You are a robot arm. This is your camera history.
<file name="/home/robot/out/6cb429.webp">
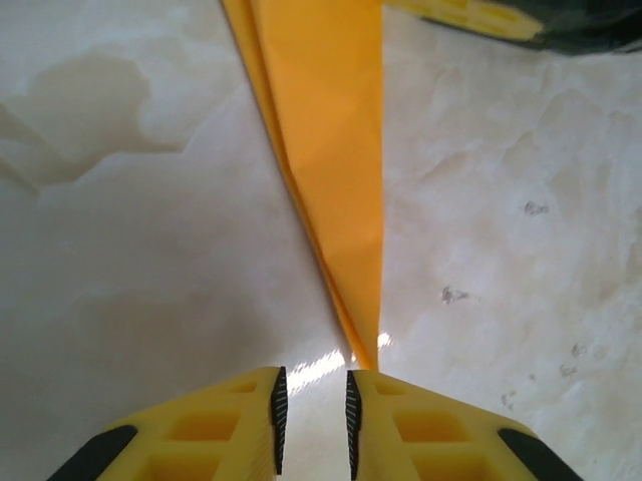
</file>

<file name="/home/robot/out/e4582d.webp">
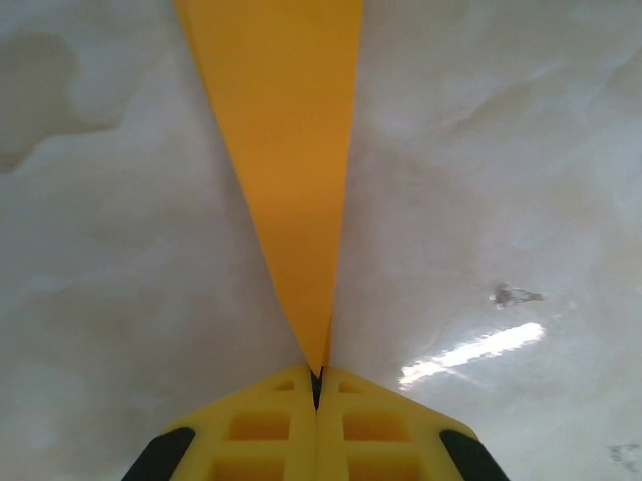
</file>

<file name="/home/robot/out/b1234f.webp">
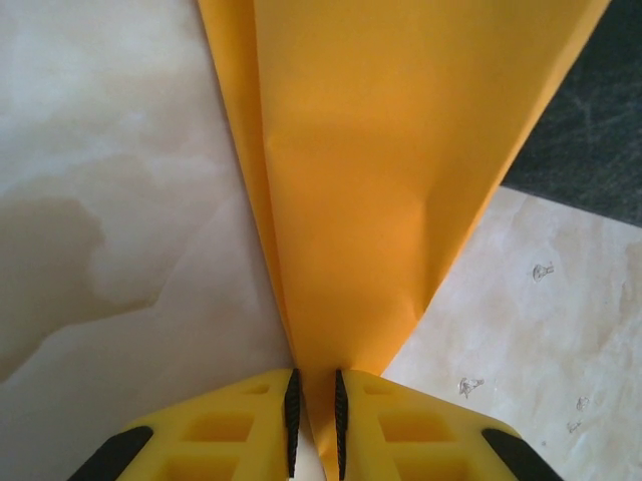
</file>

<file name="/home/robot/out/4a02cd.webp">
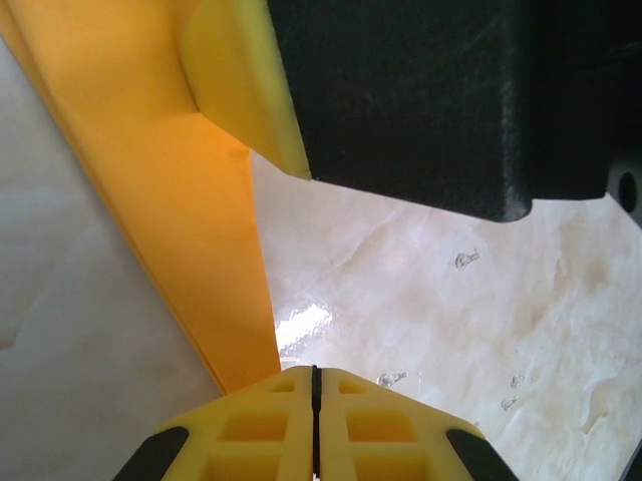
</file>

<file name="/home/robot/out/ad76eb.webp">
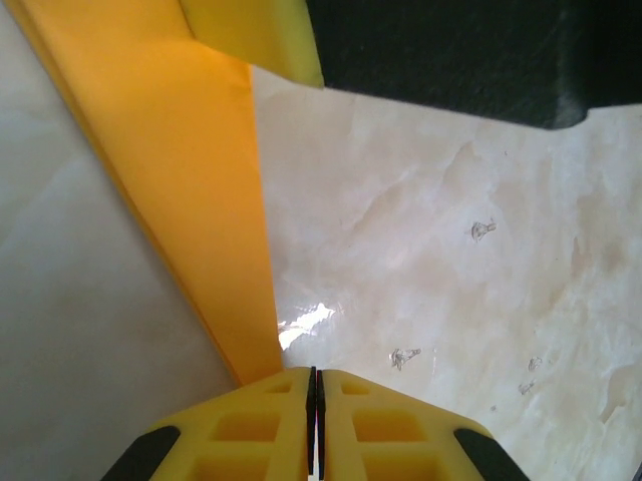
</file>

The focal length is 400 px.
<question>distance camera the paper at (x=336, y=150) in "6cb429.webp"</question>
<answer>Estimated at 11.9 centimeters.</answer>
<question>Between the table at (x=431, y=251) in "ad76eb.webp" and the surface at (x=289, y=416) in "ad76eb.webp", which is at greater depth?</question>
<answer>The table at (x=431, y=251) in "ad76eb.webp", by depth.</answer>
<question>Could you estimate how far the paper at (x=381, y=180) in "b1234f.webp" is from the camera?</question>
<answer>It's 8.0 centimeters away.</answer>
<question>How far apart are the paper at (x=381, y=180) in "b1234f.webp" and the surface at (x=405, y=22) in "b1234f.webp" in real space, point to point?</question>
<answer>It's about 2.8 centimeters.</answer>
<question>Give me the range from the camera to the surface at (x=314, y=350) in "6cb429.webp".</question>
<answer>It's roughly 12.3 centimeters from the lens.</answer>
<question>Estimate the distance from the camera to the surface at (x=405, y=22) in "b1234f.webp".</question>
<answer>Depth: 6.4 centimeters.</answer>
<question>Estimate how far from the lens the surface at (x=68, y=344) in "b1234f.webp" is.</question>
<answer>I'd estimate 7.1 centimeters.</answer>
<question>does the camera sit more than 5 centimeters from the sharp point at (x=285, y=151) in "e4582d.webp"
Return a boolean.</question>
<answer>True</answer>
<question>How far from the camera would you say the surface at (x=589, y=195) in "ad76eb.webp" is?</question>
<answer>It's about 18.5 centimeters away.</answer>
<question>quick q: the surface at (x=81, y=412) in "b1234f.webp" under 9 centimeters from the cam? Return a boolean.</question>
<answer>True</answer>
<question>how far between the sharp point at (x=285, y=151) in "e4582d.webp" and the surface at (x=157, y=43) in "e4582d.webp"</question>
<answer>I'd say 3.8 centimeters.</answer>
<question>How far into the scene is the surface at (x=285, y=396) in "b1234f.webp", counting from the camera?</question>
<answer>Its depth is about 7.6 centimeters.</answer>
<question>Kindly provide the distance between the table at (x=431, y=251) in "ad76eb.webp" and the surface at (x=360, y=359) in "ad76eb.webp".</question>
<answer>~4.1 centimeters</answer>
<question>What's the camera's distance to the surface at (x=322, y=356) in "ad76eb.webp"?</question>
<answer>It's about 10.5 centimeters away.</answer>
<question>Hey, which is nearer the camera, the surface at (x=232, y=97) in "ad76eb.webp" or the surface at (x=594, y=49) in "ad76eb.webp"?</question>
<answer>The nearer one is the surface at (x=594, y=49) in "ad76eb.webp".</answer>
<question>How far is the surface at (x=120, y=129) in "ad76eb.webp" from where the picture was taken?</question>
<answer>About 7.3 centimeters from the camera.</answer>
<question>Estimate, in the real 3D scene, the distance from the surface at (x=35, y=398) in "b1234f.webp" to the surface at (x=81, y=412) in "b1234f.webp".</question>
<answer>~0.8 centimeters</answer>
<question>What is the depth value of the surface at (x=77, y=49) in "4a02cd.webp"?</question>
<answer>Estimated at 7.5 centimeters.</answer>
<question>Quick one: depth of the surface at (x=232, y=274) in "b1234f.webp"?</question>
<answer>It's 8.6 centimeters away.</answer>
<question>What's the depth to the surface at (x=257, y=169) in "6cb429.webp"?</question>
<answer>Roughly 11.3 centimeters.</answer>
